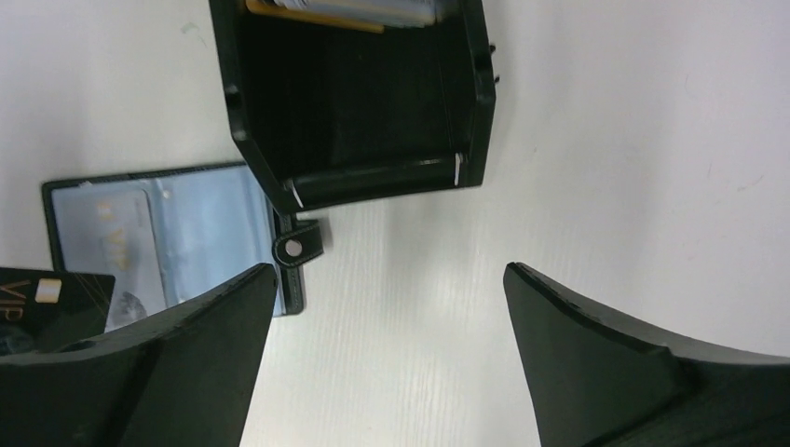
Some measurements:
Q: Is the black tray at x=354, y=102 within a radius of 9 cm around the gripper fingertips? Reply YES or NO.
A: NO
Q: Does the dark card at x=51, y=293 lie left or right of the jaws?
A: With the gripper as reference, the dark card at x=51, y=293 sits to the left.
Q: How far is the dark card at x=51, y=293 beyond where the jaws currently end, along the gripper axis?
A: The dark card at x=51, y=293 lies ahead of the gripper tips, along the gripper axis, by 0.020 m.
